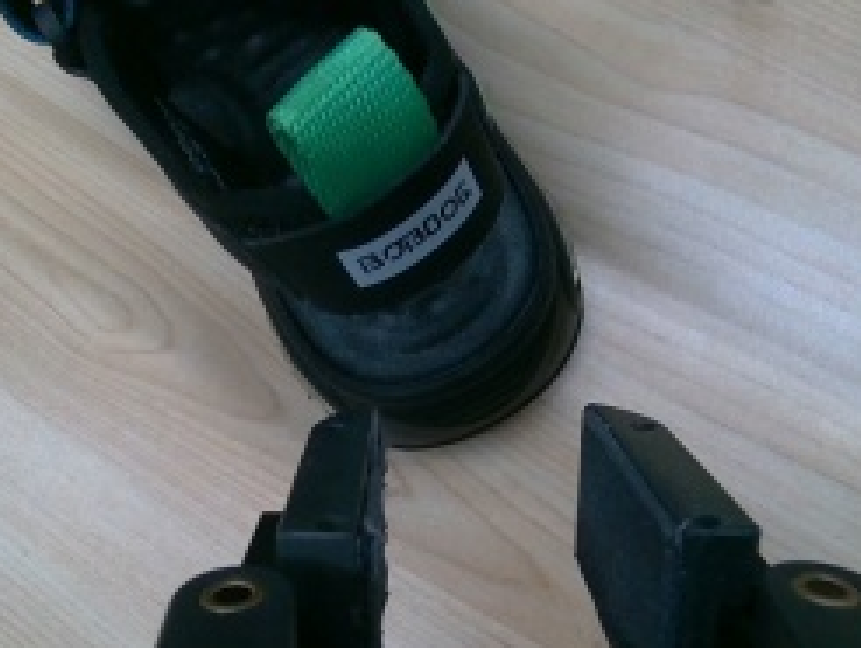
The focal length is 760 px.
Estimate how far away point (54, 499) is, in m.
0.20
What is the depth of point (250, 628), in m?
0.07
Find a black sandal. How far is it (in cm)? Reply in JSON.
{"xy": [299, 99], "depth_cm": 10.0}
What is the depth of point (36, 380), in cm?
21.0
